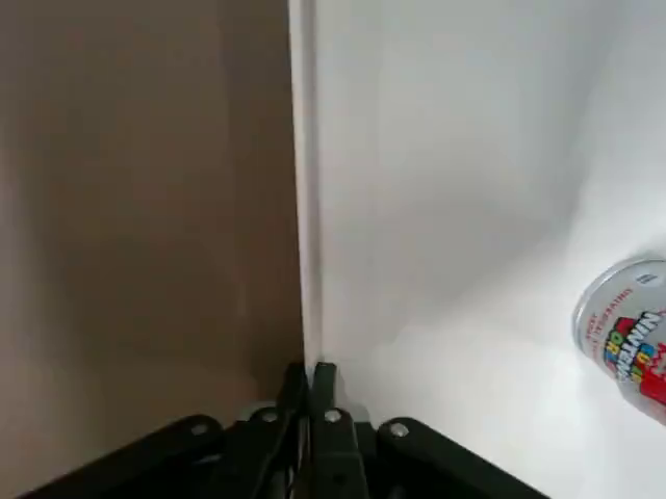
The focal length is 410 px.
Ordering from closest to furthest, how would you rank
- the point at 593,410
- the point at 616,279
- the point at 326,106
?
the point at 326,106 < the point at 616,279 < the point at 593,410

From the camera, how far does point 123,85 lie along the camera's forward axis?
0.396ft

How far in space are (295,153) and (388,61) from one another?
0.035 meters

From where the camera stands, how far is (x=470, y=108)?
111 mm

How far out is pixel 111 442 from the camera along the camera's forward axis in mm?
172

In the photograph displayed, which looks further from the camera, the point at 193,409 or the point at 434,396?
the point at 193,409

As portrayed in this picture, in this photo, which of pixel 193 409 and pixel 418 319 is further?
pixel 193 409

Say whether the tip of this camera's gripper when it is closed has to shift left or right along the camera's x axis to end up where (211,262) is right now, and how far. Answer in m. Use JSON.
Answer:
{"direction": "left", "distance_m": 0.036}

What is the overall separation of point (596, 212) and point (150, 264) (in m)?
0.149

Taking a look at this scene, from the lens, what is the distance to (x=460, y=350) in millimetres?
141

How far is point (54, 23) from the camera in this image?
113 millimetres

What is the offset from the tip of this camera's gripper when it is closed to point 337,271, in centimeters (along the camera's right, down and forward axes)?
(0.9, -4.5, -2.6)

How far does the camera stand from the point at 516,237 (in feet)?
0.412

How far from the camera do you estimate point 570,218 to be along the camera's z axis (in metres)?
0.124

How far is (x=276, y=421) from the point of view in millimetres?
108

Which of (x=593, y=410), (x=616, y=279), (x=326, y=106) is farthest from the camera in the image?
(x=593, y=410)

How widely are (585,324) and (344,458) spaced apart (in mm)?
99

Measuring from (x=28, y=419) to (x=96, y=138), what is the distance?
12.0 cm

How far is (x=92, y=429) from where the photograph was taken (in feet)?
0.554

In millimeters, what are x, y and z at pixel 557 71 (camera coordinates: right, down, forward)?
(61, -51, 111)

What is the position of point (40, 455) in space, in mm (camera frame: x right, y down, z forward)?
(-126, 86, 172)

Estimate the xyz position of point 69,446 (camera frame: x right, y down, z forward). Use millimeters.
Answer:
(-114, 82, 171)

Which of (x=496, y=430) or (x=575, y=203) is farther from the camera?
(x=496, y=430)

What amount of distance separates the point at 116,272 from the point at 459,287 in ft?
0.391

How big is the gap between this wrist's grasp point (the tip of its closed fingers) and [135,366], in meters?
0.071

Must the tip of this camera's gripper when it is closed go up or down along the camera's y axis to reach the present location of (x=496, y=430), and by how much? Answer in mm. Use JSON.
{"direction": "down", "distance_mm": 19}

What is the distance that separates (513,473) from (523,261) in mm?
105
